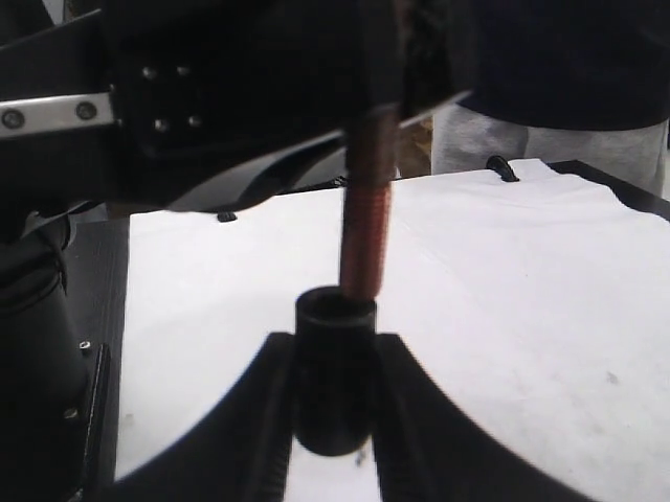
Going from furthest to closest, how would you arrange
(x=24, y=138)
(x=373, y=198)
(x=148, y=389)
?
(x=148, y=389) > (x=24, y=138) > (x=373, y=198)

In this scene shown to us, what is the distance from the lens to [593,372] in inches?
15.29

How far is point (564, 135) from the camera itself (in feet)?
2.637

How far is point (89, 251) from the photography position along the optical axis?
1.891 ft

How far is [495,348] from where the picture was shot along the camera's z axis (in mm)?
416

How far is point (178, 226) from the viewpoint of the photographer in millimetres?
626

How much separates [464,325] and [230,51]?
1.267 ft

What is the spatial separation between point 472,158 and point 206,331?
0.566 m

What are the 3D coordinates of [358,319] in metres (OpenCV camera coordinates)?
(0.004, 0.019, 0.106)

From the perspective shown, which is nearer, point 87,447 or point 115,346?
point 87,447

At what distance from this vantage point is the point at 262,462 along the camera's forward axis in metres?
0.068

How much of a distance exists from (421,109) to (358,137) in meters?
0.017

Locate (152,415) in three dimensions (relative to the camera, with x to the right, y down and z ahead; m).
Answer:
(-0.128, 0.131, 0.360)

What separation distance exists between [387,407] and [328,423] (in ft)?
0.068

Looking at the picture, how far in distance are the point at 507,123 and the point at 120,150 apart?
0.769 metres

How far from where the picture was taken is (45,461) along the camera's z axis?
1.035 feet

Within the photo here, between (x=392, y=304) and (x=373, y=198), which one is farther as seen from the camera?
(x=392, y=304)

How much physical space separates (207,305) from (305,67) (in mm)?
419

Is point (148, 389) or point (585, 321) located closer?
point (148, 389)

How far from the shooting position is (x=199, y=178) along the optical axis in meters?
0.120

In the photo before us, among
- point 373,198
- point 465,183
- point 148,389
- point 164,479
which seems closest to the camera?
point 164,479

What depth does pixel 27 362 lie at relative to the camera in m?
0.317

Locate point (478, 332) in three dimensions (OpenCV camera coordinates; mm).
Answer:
(120, 88, 434)
